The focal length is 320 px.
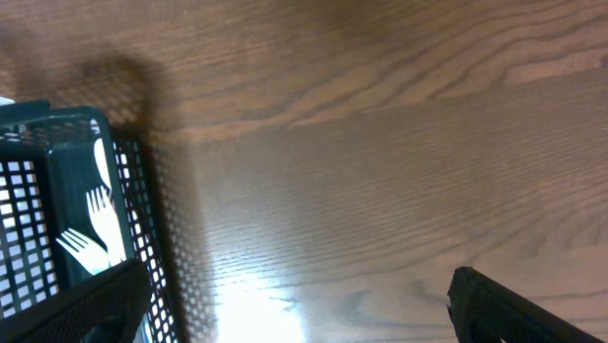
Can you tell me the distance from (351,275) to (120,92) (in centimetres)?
30.1

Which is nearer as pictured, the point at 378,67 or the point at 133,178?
the point at 133,178

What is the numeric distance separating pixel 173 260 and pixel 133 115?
6.07 inches

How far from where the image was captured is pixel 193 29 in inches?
12.53

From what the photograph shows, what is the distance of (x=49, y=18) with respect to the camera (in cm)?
31.5

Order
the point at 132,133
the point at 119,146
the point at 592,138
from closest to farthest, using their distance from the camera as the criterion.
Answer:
1. the point at 119,146
2. the point at 132,133
3. the point at 592,138

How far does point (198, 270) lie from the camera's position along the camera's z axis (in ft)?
1.078

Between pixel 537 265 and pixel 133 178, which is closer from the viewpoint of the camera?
pixel 133 178

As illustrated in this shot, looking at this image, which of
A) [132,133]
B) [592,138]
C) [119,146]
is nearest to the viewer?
[119,146]

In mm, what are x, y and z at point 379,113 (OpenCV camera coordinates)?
(76, -59, 325)

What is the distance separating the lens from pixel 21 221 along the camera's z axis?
279mm

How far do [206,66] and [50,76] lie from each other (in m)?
0.160

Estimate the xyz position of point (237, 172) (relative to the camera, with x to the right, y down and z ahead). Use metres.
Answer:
(-0.068, 0.001, 0.325)

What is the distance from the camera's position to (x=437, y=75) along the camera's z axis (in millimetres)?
325

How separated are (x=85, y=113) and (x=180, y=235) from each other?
14.8 centimetres

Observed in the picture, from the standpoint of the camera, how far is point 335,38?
32.1 cm

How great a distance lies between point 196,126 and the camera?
12.69 inches

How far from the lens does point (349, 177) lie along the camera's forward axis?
0.327 meters

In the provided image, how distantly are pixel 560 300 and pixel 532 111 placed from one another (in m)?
0.198

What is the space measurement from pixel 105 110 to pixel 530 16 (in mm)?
441

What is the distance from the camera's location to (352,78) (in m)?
0.323

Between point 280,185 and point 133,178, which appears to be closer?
point 133,178

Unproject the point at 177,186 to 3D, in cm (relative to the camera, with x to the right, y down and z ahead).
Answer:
(-13.0, 1.5, 32.4)
